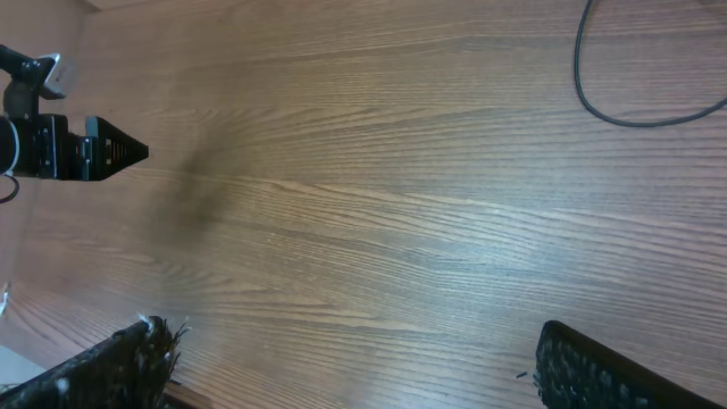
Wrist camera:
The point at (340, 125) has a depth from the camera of 0.55 m.
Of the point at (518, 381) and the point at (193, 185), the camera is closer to the point at (518, 381).
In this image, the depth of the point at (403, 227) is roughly 0.48 m.
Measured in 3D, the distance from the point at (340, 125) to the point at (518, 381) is 0.40 m.
